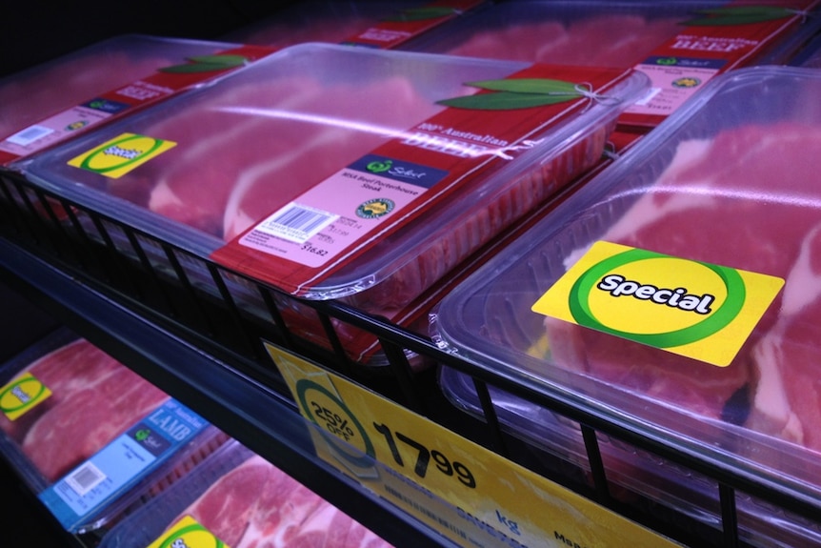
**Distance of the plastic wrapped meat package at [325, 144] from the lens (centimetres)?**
Estimated at 48.1 cm.

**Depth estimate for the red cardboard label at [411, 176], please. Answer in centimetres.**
41.4 cm, roughly.

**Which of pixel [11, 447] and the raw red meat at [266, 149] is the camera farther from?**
Pixel [11, 447] is the farther one.

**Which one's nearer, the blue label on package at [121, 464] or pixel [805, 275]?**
It looks like pixel [805, 275] is nearer.

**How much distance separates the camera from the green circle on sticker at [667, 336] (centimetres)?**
32.4 cm from the camera.

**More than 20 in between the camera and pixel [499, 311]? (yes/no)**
No.

